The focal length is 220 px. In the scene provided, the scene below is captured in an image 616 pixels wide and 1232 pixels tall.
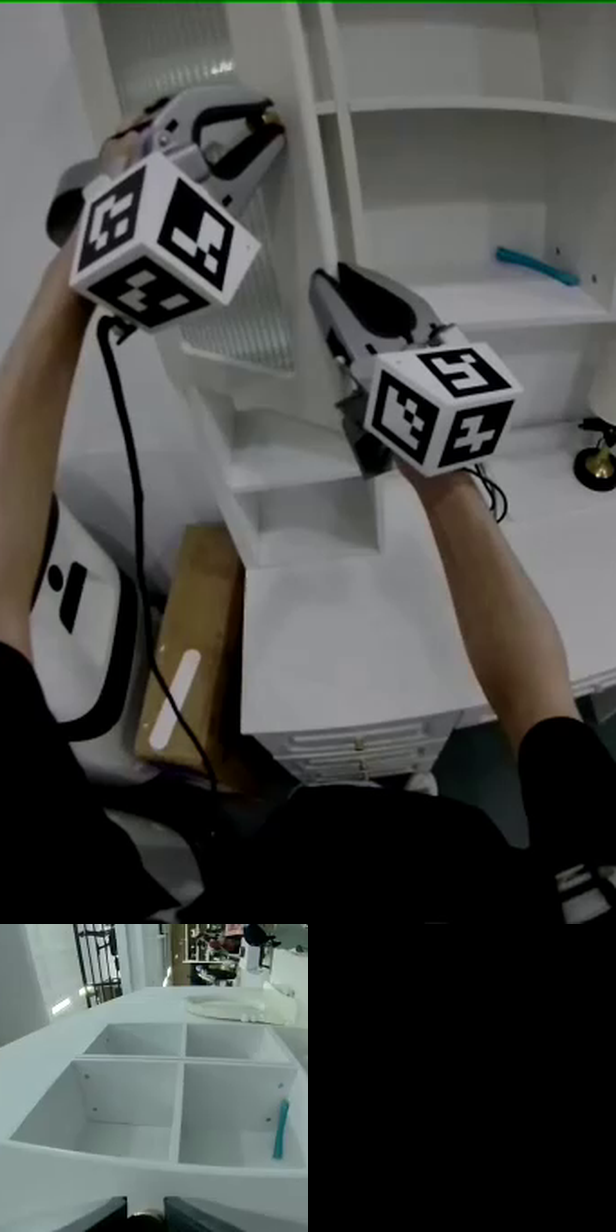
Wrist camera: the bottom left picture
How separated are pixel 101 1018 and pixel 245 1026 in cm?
122.0

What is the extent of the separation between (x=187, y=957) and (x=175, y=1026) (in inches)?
264.35

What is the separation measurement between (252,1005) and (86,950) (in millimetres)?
4425

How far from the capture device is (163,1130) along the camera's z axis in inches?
27.71

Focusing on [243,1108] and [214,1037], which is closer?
[243,1108]

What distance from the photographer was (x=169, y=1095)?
25.39 inches

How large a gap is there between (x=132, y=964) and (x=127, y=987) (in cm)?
47.5

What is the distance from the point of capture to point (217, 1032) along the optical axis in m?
0.808

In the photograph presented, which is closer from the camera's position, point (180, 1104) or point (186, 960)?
point (180, 1104)

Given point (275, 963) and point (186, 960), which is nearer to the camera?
point (275, 963)

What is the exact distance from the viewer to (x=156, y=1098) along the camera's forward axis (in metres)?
0.661

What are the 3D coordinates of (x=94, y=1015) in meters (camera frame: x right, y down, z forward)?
(-0.487, -0.518, 1.805)

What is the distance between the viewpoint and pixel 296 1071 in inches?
21.64

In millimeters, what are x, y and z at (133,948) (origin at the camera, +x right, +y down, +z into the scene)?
(-383, -2593, 4173)

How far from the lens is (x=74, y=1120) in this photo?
2.122 feet

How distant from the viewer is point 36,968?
4714 mm

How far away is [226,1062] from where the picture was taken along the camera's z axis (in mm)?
581

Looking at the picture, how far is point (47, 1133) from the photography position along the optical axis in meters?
0.513

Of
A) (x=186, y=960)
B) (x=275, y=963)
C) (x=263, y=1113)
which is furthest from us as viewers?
(x=186, y=960)

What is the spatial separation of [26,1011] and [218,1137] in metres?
5.620

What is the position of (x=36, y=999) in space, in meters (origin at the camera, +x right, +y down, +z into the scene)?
(-2.831, -1.933, 4.954)

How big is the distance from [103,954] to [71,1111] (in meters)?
5.062

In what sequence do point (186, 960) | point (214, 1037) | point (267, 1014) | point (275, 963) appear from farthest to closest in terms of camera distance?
point (186, 960) > point (275, 963) > point (267, 1014) > point (214, 1037)
